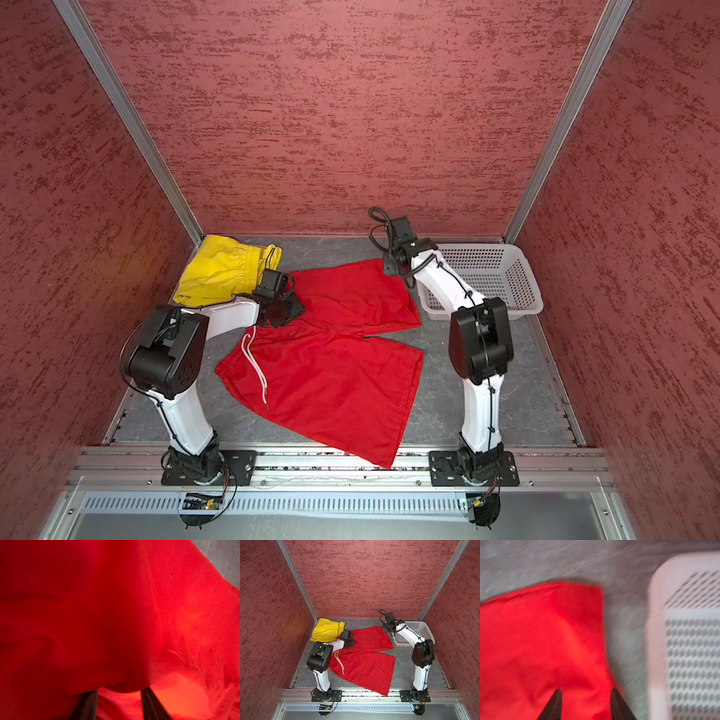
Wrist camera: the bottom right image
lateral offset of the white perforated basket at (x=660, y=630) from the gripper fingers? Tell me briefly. Something like 76 mm to the right.
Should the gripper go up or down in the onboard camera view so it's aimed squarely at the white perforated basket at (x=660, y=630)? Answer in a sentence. Camera frame says up.
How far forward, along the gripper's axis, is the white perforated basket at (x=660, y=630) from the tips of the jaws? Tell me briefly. 49 mm forward.
